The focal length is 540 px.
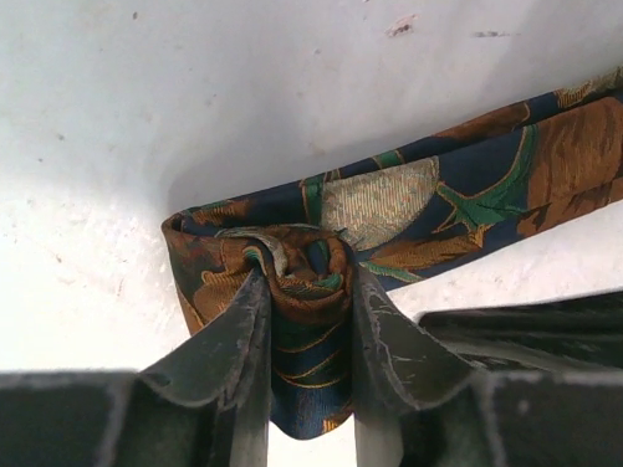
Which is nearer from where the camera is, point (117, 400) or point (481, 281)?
point (117, 400)

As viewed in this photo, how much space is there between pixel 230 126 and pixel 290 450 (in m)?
0.140

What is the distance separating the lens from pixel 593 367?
12.2 cm

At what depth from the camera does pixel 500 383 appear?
4.1 cm

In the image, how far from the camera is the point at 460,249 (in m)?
0.189

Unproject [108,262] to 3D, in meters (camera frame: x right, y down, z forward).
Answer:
(-0.061, 0.009, 0.162)

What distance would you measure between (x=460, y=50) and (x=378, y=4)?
1.28 inches

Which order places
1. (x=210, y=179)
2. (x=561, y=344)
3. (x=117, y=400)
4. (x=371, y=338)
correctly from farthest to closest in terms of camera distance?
(x=210, y=179)
(x=561, y=344)
(x=371, y=338)
(x=117, y=400)

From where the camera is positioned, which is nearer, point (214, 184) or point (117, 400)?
point (117, 400)

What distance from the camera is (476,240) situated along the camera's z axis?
0.190 meters

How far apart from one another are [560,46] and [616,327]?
0.324ft

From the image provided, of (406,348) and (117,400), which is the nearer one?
(117,400)

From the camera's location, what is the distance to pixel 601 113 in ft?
0.581

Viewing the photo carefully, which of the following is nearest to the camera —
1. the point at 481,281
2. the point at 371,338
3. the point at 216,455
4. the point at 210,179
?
the point at 216,455

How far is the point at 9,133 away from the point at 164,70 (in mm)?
43

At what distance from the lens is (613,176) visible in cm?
19.1

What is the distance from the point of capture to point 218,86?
0.148 meters

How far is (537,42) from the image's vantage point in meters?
0.173

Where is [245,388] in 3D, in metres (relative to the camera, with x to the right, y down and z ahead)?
(-0.011, 0.026, 0.091)

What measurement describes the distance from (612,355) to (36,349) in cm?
16.1

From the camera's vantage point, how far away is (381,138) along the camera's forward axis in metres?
0.171

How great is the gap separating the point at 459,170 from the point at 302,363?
0.081 meters

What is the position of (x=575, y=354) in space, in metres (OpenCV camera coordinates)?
(0.064, 0.029, 0.128)
